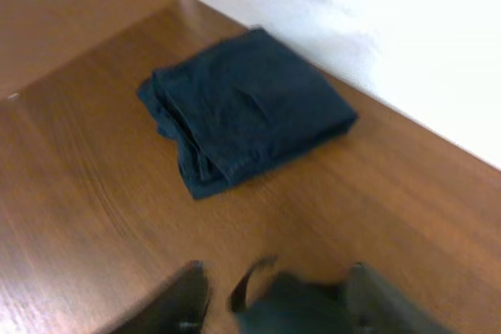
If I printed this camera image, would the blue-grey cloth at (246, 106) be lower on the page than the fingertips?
no
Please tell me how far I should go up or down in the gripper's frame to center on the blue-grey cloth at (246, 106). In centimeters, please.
down: 3.6 cm
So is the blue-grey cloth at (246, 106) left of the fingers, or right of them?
left
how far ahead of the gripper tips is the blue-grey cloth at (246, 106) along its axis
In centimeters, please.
~38.3 cm
